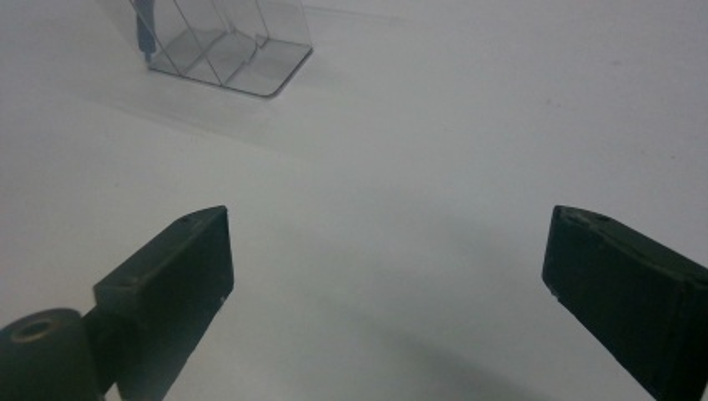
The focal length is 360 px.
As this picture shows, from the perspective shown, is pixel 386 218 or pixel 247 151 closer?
pixel 386 218

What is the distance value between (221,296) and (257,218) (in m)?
0.10

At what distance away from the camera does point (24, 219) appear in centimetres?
21.3

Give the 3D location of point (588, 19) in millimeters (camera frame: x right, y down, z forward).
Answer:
(154, -119, 236)

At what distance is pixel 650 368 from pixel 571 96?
0.18 meters

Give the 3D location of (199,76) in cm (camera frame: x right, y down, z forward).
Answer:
(-11.3, -9.1, 26.5)

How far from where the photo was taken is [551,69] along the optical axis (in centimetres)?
21.7

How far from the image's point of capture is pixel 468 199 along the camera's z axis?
0.579 feet

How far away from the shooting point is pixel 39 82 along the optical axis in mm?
296

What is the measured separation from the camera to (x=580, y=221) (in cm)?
8.2

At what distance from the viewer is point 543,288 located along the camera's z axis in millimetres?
148

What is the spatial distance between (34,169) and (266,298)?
0.644 ft

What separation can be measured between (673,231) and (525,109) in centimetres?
9.0

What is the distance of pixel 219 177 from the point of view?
0.21 metres

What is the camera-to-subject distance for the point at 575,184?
17.2 cm

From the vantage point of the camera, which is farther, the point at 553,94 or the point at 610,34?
the point at 610,34

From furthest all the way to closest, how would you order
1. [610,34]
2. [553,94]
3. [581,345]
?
[610,34] > [553,94] > [581,345]
